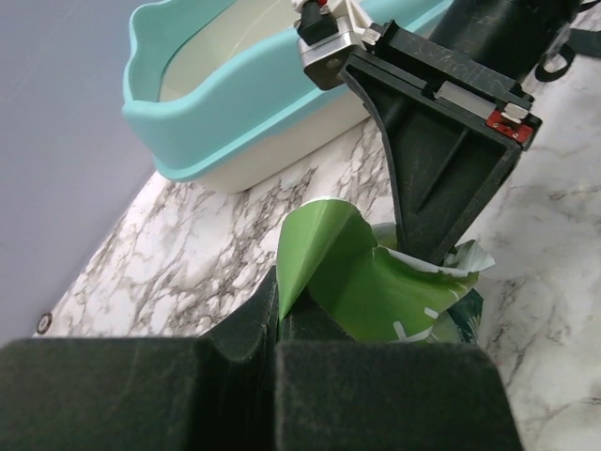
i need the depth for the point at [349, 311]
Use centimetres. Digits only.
14.1
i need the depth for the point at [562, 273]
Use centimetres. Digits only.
29.4
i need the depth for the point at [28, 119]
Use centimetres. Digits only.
53.2
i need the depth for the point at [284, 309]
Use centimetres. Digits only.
9.7
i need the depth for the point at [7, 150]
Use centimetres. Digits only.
53.2
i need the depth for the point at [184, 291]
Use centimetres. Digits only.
50.9
